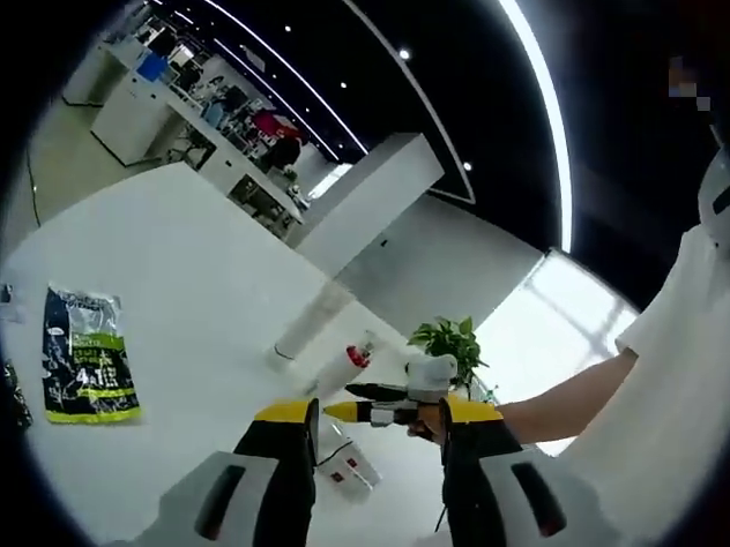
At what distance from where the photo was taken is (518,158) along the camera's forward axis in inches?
81.14

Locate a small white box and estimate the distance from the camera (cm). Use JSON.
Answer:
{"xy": [350, 459], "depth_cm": 28.9}

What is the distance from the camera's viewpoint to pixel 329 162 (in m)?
5.339

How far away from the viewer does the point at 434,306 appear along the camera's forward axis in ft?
9.442

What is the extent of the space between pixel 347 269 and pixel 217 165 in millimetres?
2717

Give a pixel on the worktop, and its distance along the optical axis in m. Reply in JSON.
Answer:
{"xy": [192, 261], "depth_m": 0.392}

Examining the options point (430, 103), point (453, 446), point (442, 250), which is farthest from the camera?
point (442, 250)

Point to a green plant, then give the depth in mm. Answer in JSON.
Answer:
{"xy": [452, 339], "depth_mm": 1048}

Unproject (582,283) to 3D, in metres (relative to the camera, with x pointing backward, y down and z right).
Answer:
(-1.918, 0.064, 2.421)

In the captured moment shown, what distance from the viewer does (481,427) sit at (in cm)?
6.9

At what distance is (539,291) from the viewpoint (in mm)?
2221

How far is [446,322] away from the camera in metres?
1.287

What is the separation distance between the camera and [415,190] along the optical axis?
297.7 centimetres

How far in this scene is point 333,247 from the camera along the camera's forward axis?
295.3 cm

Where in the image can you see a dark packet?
(86, 356)

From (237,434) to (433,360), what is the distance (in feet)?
0.923

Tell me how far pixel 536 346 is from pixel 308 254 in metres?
2.751

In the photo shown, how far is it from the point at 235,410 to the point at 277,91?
22.313 feet

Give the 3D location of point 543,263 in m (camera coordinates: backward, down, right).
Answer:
(-2.338, -0.149, 2.108)

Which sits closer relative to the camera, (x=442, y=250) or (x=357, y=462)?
(x=357, y=462)

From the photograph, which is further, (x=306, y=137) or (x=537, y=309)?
(x=306, y=137)
